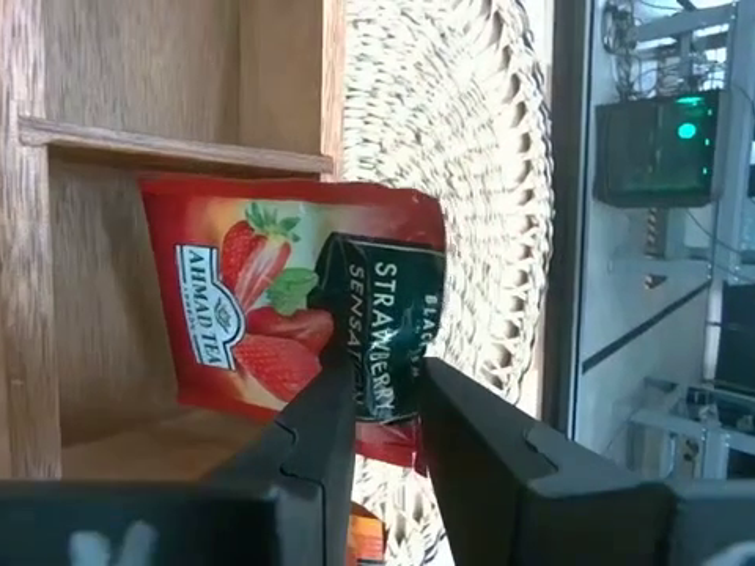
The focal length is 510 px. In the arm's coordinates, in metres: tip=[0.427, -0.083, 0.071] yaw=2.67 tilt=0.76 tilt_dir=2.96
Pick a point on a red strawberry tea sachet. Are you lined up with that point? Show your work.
Red strawberry tea sachet: pixel (282, 299)
Going straight down, the gripper lands at: (387, 372)
Gap right in the image ≈ -0.014 m
Gap up in the image ≈ 0.015 m
Image right, in the arm's axes = (cos(yaw), sin(yaw)) = (cos(2.67), sin(2.67)) = (-0.891, 0.454)
Image up, in the arm's axes = (-sin(yaw), cos(yaw)) = (-0.454, -0.891)
Move = gap right × image right + gap up × image up = -0.014 × (-0.891, 0.454) + 0.015 × (-0.454, -0.891) = (0.006, -0.020) m
Goal = tip + move = (0.427, -0.083) + (0.006, -0.020) = (0.433, -0.103) m
Distance to move = √(0.006² + (-0.020)²) = 0.021 m
Lined up (within 0.02 m)? 0.021 ≥ 0.02, so no
